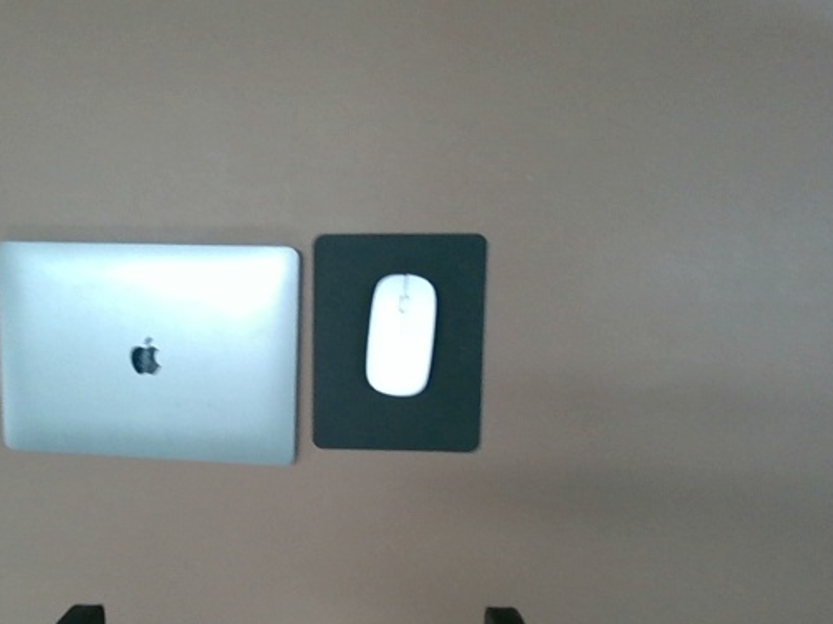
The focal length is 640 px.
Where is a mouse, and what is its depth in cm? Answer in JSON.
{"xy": [401, 336], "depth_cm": 60.3}
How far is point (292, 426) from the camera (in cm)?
63.6
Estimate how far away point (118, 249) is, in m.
0.626
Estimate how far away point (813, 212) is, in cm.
57.0
